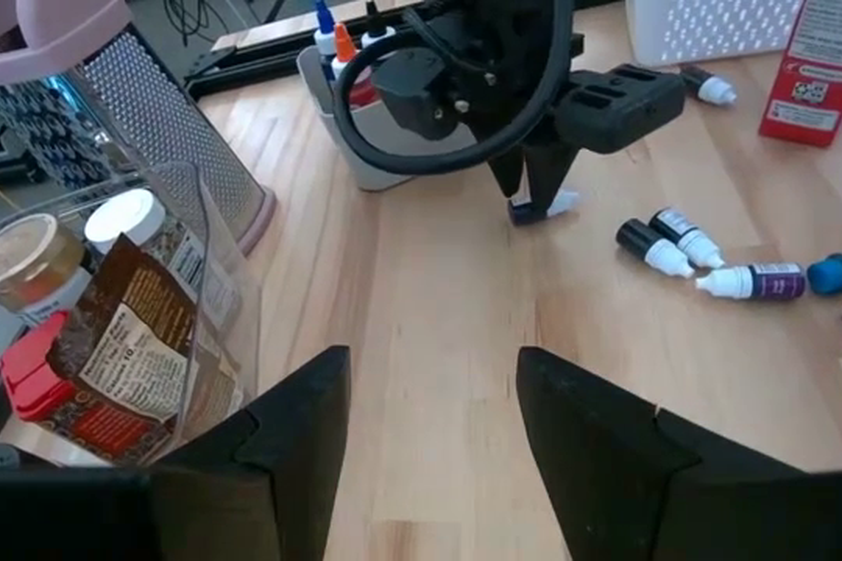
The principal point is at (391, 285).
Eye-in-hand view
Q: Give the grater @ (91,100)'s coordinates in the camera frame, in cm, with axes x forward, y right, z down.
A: (31.0, -18.6, -11.4)
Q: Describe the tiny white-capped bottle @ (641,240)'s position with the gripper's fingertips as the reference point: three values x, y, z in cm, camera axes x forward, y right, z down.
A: (19.0, 13.9, -4.5)
